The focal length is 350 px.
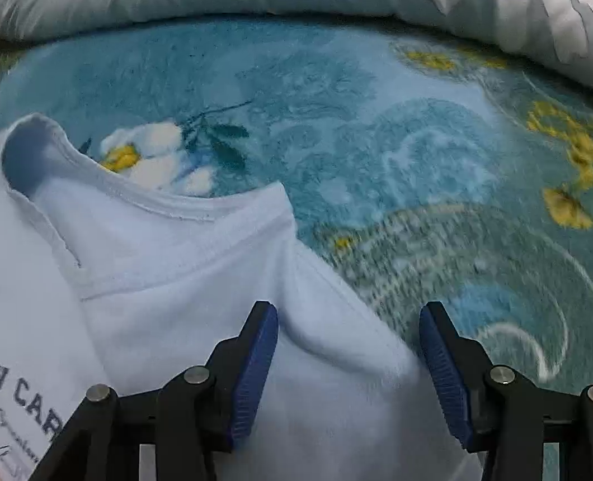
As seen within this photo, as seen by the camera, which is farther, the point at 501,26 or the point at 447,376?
the point at 501,26

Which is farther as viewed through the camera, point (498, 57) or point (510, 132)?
point (498, 57)

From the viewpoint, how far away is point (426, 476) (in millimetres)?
91

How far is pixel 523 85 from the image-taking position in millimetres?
175

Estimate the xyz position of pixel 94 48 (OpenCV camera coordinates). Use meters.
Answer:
(-0.216, -0.188, 0.264)

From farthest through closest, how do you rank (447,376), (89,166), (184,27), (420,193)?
(184,27), (89,166), (420,193), (447,376)

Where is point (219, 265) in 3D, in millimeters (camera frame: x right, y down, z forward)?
(-31, 10, 134)

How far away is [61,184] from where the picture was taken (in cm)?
17.1

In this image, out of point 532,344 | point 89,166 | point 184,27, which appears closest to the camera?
point 532,344

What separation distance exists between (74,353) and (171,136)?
12.7 centimetres

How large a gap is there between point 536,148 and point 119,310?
0.223m

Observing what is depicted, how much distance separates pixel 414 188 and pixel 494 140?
0.061 meters

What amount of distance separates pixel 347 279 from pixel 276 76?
0.137 metres

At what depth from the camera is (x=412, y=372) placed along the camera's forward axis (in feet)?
0.356

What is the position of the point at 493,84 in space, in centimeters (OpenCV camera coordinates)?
(12.5, -10.1, 17.6)

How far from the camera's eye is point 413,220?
0.455 feet

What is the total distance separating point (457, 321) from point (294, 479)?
8.4 centimetres

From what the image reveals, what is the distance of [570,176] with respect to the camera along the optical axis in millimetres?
139

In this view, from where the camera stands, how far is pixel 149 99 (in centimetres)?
20.3

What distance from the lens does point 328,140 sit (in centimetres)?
16.5

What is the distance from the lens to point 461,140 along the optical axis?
0.157 m

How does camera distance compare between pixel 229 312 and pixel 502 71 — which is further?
pixel 502 71

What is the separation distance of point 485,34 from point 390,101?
0.100m
